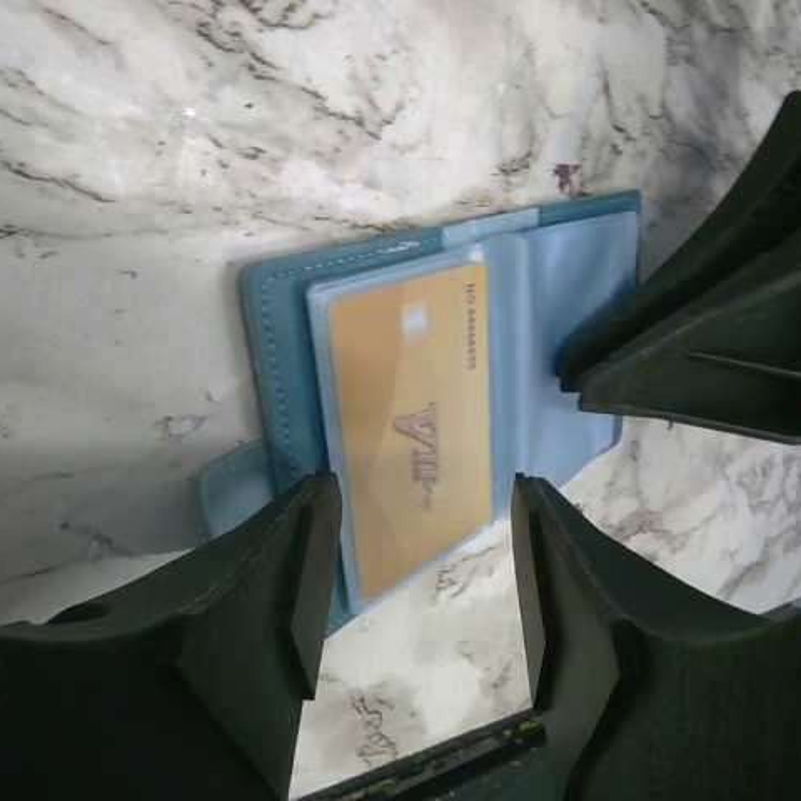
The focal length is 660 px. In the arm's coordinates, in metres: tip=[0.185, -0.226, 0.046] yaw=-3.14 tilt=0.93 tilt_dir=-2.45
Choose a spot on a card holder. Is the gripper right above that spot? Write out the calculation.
Card holder: at (274, 357)
Spot straight below the gripper: (353, 458)
Offset right in the picture ≈ -0.018 m
Offset up in the picture ≈ 0.030 m
Picture right, in the arm's axes = (cos(yaw), sin(yaw)) = (cos(-3.14), sin(-3.14)) = (-1.000, -0.002)
Picture up, in the arm's axes = (-sin(yaw), cos(yaw)) = (0.002, -1.000)
Move = offset right · picture right + offset up · picture up = -0.018 · (-1.000, -0.002) + 0.030 · (0.002, -1.000) = (0.018, -0.030) m
Goal = tip + move = (0.185, -0.226) + (0.018, -0.030) = (0.203, -0.256) m
Distance to move = √(0.018² + (-0.030)²) = 0.035 m
Lined up (within 0.02 m)? 0.035 ≥ 0.02, so no
